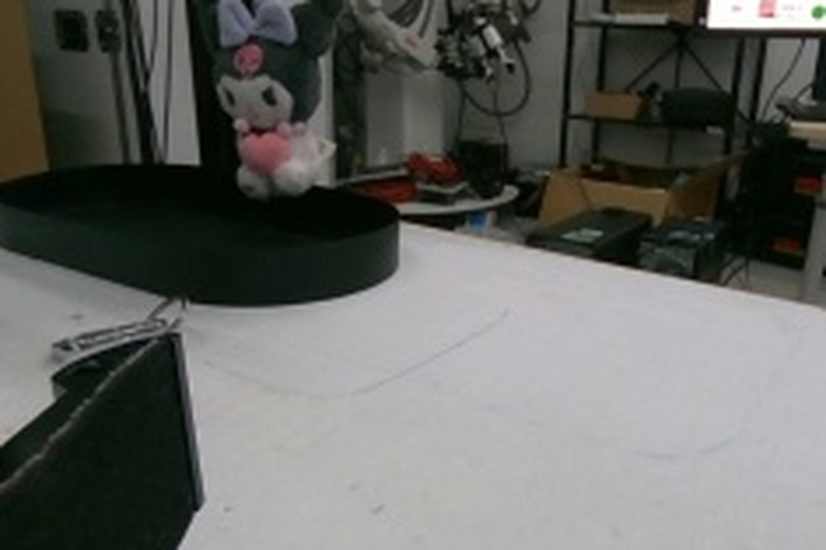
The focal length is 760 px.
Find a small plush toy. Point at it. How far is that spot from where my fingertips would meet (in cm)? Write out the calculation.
Where the fingertips would meet: pixel (535, 390), depth ≈ 11.2 cm
Small plush toy: pixel (267, 43), depth ≈ 44.4 cm
Ahead = object depth − fingertip depth = 44.4 − 11.2 = 33.2 cm
Right of the fingertips ≈ -13.0 cm
Down from the fingertips ≈ -17.8 cm
Straight-line distance = √(ahead² + right² + down²) = √(33.2² + (-13.0)² + (-17.8)²) = 39.9 cm
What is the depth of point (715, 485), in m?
0.24
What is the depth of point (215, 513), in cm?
22.2
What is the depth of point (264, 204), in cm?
54.5
